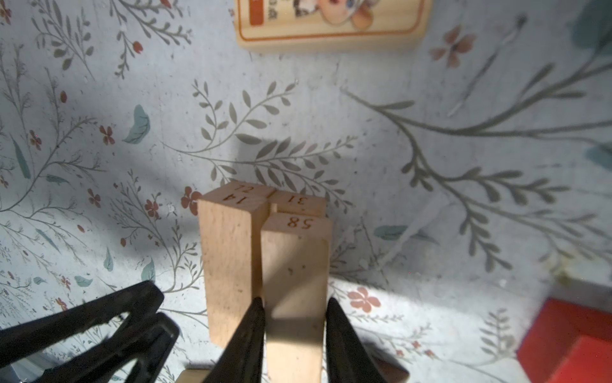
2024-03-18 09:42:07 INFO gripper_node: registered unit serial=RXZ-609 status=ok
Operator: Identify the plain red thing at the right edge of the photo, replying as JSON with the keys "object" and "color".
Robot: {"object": "block", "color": "red"}
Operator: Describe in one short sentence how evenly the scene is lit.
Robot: The lighting is uneven, with brighter patches and darker shadowed areas.
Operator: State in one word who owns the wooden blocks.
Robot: Unknown
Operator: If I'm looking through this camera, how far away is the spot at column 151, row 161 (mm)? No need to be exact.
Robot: 126
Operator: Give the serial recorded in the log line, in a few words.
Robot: RXZ-609
